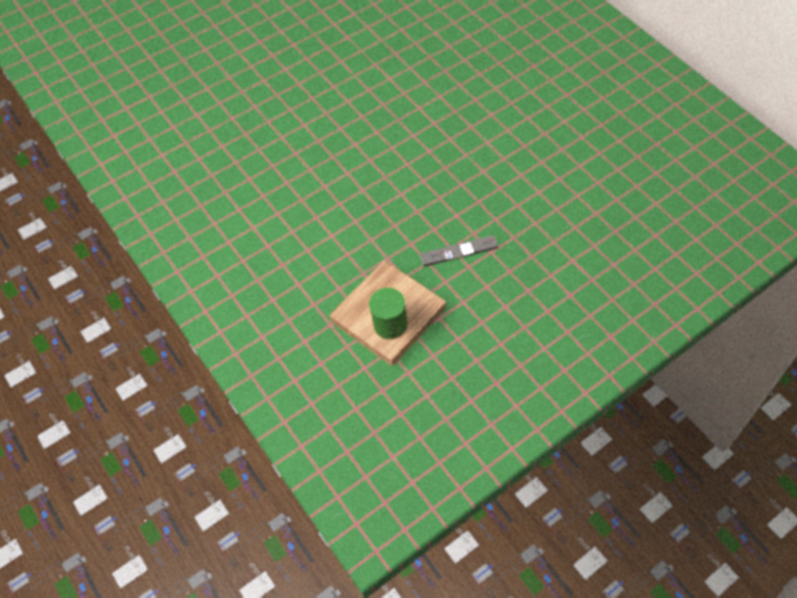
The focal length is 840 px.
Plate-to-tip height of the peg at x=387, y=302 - 4 cm
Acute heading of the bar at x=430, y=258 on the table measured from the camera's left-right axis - 14°
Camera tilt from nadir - 31°
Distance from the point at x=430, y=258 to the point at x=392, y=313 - 12 cm
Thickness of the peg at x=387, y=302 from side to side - 4 cm
